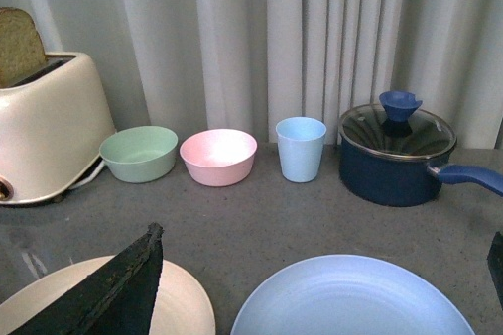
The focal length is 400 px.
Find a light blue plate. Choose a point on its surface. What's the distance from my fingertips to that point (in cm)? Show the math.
Where the fingertips would meet: at (321, 243), depth ≈ 10.0 cm
Light blue plate: at (359, 329), depth ≈ 38.5 cm
Forward = object depth - fingertip depth = 38.5 - 10.0 = 28.5 cm
Right of the fingertips ≈ 6.0 cm
Down from the fingertips ≈ 14.9 cm
Straight-line distance = √(forward² + right² + down²) = √(28.5² + 6.0² + 14.9²) = 32.7 cm
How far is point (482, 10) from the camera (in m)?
0.60
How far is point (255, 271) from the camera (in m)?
0.46
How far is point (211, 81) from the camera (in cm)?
65.7
